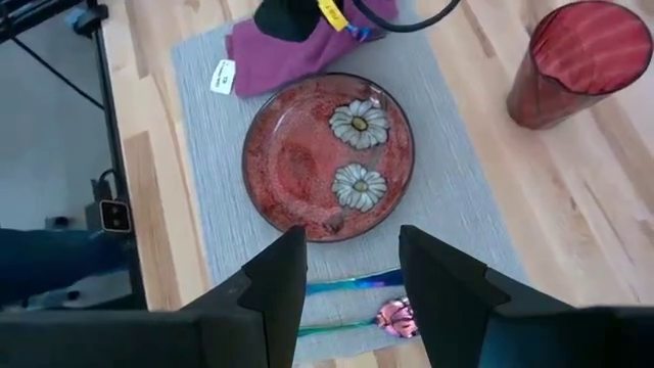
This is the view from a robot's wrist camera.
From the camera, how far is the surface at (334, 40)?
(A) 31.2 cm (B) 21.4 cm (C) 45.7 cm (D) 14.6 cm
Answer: (C)
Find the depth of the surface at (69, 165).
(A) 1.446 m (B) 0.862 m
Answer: (A)
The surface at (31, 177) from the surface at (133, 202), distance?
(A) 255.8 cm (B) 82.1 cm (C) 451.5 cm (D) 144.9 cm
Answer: (D)
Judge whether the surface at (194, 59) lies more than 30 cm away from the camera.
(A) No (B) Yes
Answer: (B)
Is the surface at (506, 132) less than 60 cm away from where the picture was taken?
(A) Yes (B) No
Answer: (A)
